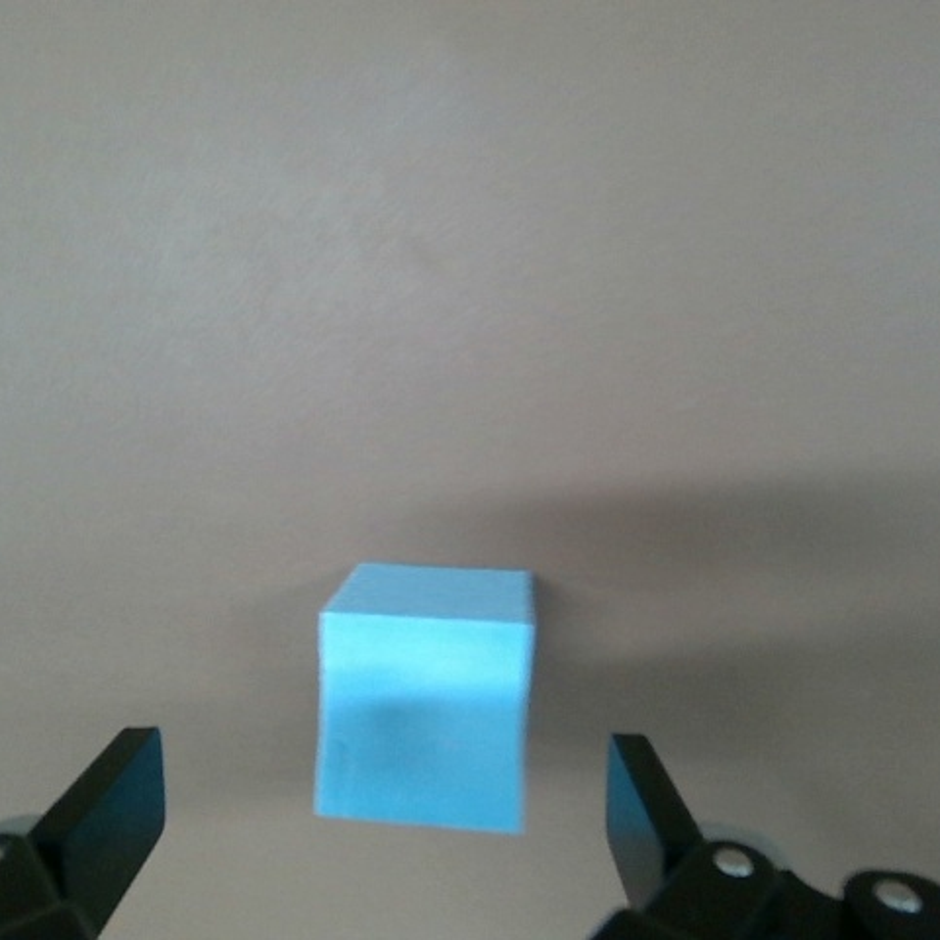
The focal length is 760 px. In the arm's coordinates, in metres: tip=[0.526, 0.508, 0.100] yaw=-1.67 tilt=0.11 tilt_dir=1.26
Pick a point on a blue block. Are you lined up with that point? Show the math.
Blue block: pixel (425, 647)
Going straight down, the gripper lands at: (415, 686)
Offset right in the picture ≈ 0.003 m
Offset up in the picture ≈ 0.010 m
Picture right, in the arm's axes = (cos(yaw), sin(yaw)) = (cos(-1.67), sin(-1.67)) = (-0.099, -0.995)
Picture up, in the arm's axes = (-sin(yaw), cos(yaw)) = (0.995, -0.099)
Move = offset right * picture right + offset up * picture up = 0.003 * (-0.099, -0.995) + 0.010 * (0.995, -0.099) = (0.010, -0.004) m
Target = tip + move = (0.526, 0.508) + (0.010, -0.004) = (0.536, 0.504) m
Length of the move = sqrt(0.010^2 + (-0.004)^2) = 0.011 m
Lined up (within 0.02 m)? 0.011 < 0.02, so yes
